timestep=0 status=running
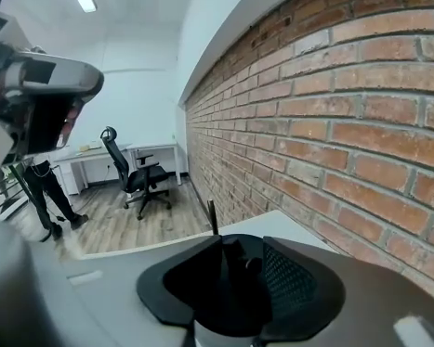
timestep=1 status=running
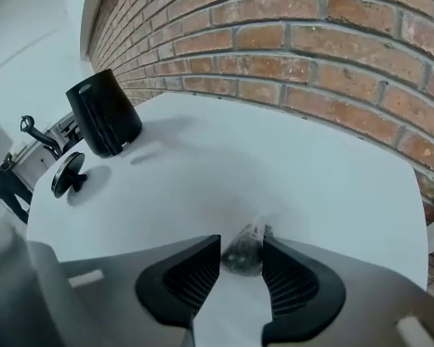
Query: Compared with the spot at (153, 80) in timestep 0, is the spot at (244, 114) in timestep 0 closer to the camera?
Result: Yep.
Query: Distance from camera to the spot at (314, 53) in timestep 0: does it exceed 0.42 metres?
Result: Nope.
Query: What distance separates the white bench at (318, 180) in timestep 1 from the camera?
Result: 0.139 metres.
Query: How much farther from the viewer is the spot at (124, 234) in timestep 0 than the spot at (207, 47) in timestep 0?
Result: 0.775 metres.
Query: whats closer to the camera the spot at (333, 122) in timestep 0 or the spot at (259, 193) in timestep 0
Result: The spot at (333, 122) in timestep 0.
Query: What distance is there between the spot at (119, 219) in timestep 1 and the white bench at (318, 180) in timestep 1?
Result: 0.251 metres.
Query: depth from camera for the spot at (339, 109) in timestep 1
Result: 0.172 metres.
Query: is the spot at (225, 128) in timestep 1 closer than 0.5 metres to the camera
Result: Yep.
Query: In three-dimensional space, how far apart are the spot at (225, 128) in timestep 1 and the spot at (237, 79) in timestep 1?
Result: 0.148 metres.
